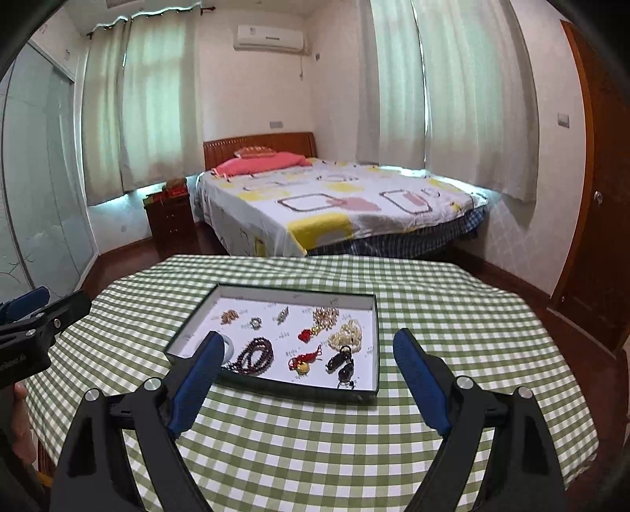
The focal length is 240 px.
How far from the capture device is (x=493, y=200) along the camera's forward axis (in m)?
1.220

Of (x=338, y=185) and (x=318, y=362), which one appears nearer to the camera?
(x=318, y=362)

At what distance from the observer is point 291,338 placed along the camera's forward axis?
39.5 centimetres

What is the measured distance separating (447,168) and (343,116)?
1.365 m

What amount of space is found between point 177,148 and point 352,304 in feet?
7.996

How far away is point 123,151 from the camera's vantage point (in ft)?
5.239

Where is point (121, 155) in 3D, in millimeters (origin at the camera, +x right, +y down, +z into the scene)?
(-1793, -1106, 1603)

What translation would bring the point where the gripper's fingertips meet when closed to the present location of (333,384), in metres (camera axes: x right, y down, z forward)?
(0.036, 0.123, 0.183)

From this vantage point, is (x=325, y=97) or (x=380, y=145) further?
(x=325, y=97)

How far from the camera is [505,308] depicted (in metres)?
0.406

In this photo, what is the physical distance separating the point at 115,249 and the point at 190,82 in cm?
194.0

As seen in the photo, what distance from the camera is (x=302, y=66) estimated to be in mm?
2231

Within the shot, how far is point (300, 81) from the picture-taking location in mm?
2336

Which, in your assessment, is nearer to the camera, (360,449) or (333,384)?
(360,449)

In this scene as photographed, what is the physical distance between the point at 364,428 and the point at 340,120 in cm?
273.7

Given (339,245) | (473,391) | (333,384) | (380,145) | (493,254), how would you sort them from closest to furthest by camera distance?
(473,391)
(333,384)
(339,245)
(493,254)
(380,145)

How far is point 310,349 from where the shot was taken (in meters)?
0.373

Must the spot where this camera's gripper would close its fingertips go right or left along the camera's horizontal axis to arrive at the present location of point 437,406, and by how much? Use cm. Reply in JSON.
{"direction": "right", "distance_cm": 4.6}

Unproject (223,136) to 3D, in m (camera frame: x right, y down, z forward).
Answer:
(-0.918, -1.472, 2.250)

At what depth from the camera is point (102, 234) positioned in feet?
6.178

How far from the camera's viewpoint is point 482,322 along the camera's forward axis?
0.381m

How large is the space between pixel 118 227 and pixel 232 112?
176.6cm

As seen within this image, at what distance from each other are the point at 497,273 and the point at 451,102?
4.108 feet

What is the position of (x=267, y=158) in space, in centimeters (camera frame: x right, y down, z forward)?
(-39.0, -109.0, 215.1)

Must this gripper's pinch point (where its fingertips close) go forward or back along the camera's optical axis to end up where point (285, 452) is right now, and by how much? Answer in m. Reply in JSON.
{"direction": "forward", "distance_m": 0.097}

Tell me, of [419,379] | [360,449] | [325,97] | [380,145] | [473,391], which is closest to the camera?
[473,391]

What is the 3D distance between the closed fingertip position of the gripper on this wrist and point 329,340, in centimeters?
26.7
